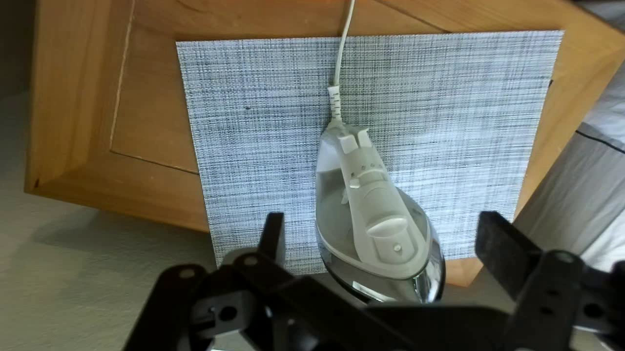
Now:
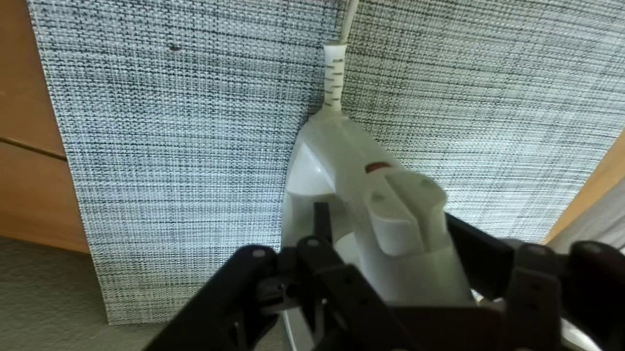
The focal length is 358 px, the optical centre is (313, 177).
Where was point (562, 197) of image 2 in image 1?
[517, 166]
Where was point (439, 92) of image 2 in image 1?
[396, 108]
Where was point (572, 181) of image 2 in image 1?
[520, 154]
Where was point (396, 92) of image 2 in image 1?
[369, 112]
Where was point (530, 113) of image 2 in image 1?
[464, 112]
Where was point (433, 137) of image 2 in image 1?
[402, 135]
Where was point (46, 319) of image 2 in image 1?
hidden
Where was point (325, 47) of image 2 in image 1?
[323, 94]
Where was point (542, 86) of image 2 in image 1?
[465, 93]
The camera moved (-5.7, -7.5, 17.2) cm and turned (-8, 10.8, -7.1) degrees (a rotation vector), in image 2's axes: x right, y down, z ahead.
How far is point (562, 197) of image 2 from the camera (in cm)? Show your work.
Same point in image 1: (517, 166)
Lens distortion: small
Corrected for the turn = (517, 166) rotated by (8, -10.8, 7.1) degrees = (440, 138)
Parallax in x = 440 - 562 = -122 px
Pixels from centre = 440 - 313 = 127 px
Depth = (focal length * move right - pixels from centre * move ahead) / parallax = (358 * (-5.7) - 127 * 17.2) / (-122) = (-2040.6 - 2184.4) / (-122) = -4225 / (-122) = 34.6 cm
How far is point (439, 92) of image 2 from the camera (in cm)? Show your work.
Same point in image 1: (396, 108)
Lens distortion: small
Corrected for the turn = (396, 108) rotated by (8, -10.8, 7.1) degrees = (340, 64)
Parallax in x = 340 - 439 = -99 px
Pixels from centre = 340 - 313 = 27 px
Depth = (focal length * move right - pixels from centre * move ahead) / parallax = (358 * (-5.7) - 27 * 17.2) / (-99) = (-2040.6 - 464.4) / (-99) = -2505 / (-99) = 25.3 cm
